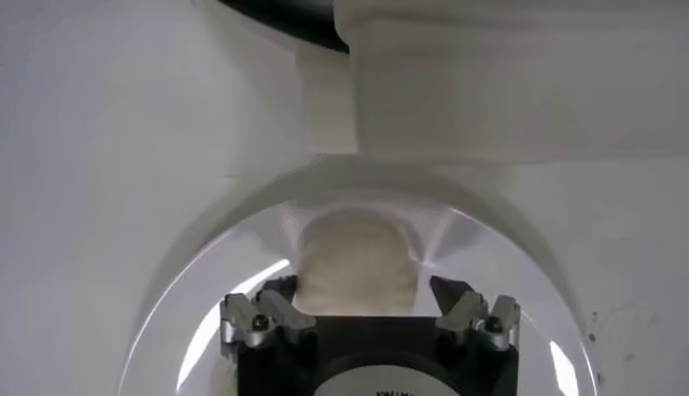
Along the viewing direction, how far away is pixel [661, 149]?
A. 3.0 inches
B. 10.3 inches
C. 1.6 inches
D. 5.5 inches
B
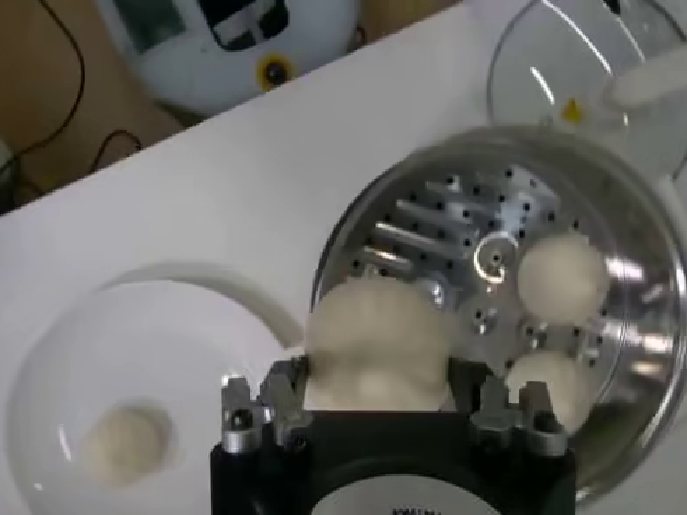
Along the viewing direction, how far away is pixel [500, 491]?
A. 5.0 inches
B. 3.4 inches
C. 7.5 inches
A
